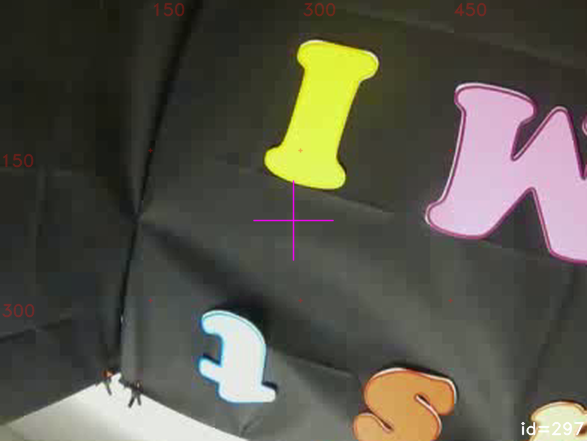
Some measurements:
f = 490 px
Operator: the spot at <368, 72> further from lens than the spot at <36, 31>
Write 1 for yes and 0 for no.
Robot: 1
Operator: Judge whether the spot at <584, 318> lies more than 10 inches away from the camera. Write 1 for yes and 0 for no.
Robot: 1
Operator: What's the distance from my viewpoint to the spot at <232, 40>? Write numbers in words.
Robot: Thirty-six inches
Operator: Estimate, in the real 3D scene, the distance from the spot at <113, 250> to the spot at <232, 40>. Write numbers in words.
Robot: Twenty-three inches
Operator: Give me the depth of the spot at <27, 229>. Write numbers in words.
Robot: Thirty-three inches
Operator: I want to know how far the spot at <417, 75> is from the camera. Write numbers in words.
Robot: Thirty-two inches
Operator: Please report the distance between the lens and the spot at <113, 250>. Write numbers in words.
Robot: Forty-three inches
